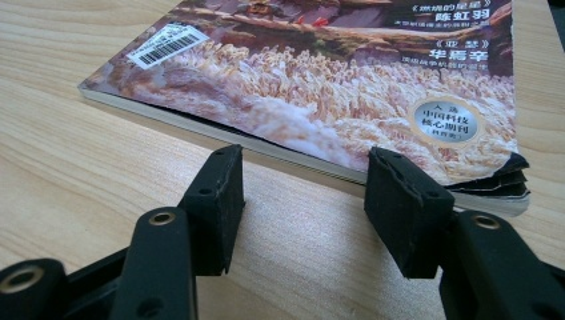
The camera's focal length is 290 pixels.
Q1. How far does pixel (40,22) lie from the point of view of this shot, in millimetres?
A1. Estimated at 178 millimetres.

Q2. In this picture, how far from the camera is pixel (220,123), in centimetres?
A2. I'd estimate 12.2 centimetres.

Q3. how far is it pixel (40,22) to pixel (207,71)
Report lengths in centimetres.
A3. Around 12.6 centimetres.

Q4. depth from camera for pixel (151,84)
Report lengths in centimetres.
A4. 13.5 centimetres or so.

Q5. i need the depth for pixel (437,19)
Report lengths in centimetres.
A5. Pixel (437,19) sits about 16.2 centimetres away.

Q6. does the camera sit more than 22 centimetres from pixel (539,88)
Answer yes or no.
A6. no

